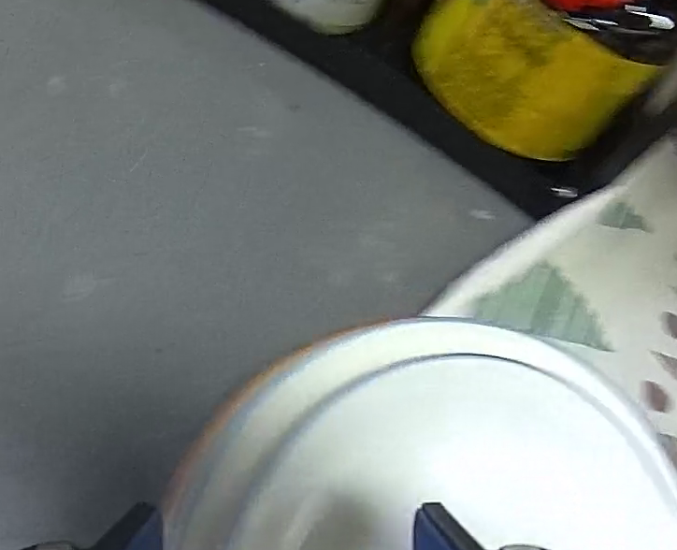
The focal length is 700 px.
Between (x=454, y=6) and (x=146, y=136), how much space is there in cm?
14.3

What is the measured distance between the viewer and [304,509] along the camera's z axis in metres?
0.19

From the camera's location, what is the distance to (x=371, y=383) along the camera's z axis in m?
0.21

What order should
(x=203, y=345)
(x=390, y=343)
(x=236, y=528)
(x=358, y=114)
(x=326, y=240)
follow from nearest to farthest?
(x=236, y=528) < (x=390, y=343) < (x=203, y=345) < (x=326, y=240) < (x=358, y=114)

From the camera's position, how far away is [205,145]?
0.939ft

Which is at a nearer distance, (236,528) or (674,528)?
(236,528)

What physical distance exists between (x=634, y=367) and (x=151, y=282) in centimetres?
22.1

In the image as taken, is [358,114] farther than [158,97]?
Yes

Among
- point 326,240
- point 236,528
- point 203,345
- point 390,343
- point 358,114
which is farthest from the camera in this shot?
point 358,114

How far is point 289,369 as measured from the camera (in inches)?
8.32

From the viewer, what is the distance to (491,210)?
1.061 ft

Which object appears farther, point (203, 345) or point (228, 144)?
point (228, 144)

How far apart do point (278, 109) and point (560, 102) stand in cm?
12.3

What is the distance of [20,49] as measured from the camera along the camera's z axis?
0.28 meters

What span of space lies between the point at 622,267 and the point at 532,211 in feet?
0.18

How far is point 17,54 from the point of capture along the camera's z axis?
276mm

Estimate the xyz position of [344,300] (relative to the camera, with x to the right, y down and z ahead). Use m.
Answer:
(0.002, 0.010, 0.277)

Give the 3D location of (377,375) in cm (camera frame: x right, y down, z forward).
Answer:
(1.2, 3.1, 21.5)

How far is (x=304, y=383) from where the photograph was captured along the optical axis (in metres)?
0.21

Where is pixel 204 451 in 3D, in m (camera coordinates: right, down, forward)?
(-0.038, 0.050, 0.192)

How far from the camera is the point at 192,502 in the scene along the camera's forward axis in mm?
181

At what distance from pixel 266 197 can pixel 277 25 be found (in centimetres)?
9.2

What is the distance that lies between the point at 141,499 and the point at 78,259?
0.09m
